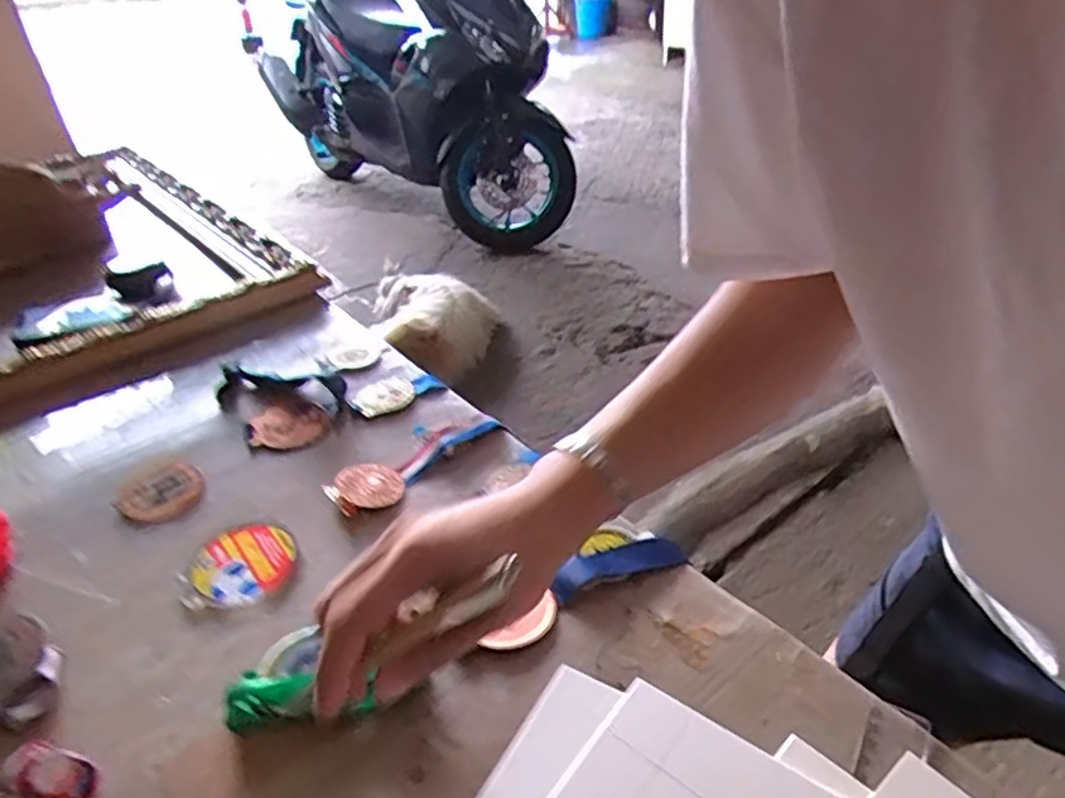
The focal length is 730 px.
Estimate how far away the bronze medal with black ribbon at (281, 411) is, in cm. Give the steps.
Edges: (216, 397), (346, 404)
Actual size ≈ 11.9 cm
Apparent size = √((346 - 216)² + (404 - 397)²) = 130 px
Depth = focal length · actual size / apparent size = 730 · 11.9 / 130 = 66.8 cm
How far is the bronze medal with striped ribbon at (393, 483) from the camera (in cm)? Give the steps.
Edges: (330, 501), (502, 426)
Actual size ≈ 15.2 cm
Apparent size = √((502 - 330)² + (501 - 426)²) = 188 px
Depth = focal length · actual size / apparent size = 730 · 15.2 / 188 = 59.0 cm
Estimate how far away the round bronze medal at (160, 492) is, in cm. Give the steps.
Edges: (118, 492), (205, 492)
Actual size ≈ 6.8 cm
Apparent size = 205 - 118 = 87 px
Depth = focal length · actual size / apparent size = 730 · 6.8 / 87 = 57.1 cm
